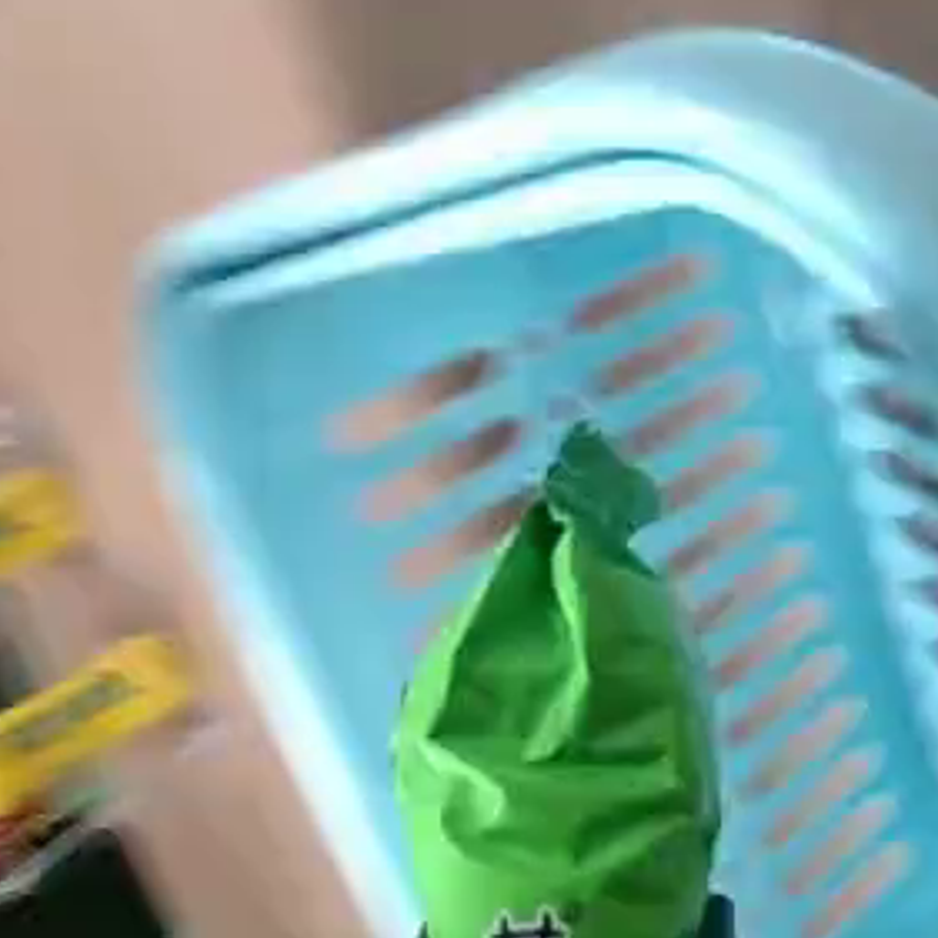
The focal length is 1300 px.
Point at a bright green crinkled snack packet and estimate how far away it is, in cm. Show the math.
Pixel: (555, 746)
Endpoints: (419, 882), (714, 848)
Size in pixels = sqrt((714 - 419)**2 + (882 - 848)**2) = 297 px
Actual size ~ 2.8 cm
Distance = focal length * actual size / size in pixels = 1300 * 2.8 / 297 = 12.3 cm
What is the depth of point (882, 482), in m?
0.392
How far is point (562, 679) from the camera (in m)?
0.123
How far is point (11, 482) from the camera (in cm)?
97.6
